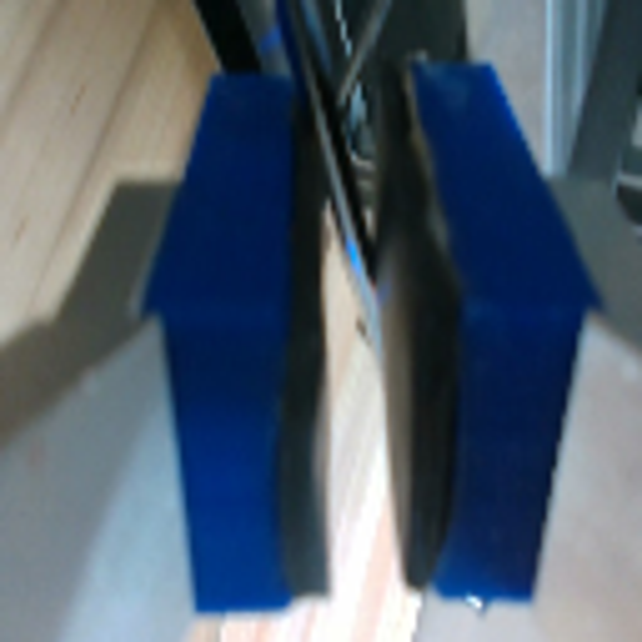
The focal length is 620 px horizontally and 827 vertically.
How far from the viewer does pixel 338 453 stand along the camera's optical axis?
341 mm

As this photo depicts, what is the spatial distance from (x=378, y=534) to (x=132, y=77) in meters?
0.316

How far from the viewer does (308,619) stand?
34.1cm

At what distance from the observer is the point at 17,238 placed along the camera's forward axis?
5.91 inches

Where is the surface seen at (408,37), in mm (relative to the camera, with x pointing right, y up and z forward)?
(33, 79, 235)

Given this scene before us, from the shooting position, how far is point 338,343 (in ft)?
1.041

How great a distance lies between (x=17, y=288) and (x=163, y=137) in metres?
0.055

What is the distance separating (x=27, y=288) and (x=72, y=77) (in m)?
0.041

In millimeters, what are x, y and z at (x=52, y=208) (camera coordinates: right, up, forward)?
(-68, 21, 157)

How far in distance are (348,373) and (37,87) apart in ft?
0.702

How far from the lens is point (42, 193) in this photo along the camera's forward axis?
154 mm

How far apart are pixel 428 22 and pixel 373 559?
0.281m

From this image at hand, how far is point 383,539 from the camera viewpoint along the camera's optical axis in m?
0.439

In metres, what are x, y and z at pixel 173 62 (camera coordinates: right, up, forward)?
(-0.044, 0.057, 0.184)

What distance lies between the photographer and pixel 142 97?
176 mm

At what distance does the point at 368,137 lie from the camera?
22.5 centimetres

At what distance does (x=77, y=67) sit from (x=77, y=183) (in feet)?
0.071

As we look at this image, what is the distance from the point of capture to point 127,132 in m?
0.174
